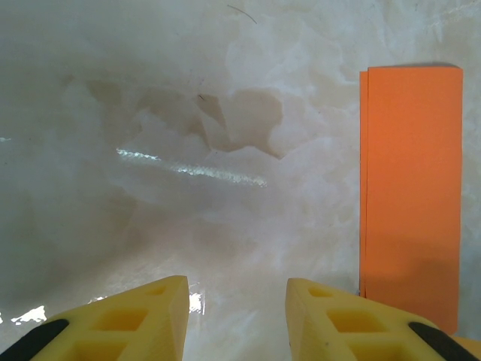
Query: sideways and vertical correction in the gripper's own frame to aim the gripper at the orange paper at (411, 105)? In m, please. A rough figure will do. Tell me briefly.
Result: Go 0.10 m to the right and 0.04 m up.
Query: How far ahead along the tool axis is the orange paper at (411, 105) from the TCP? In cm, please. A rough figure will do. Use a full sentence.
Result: Depth-wise, along the approach, the orange paper at (411, 105) lies in front of the fingers by 11 cm.
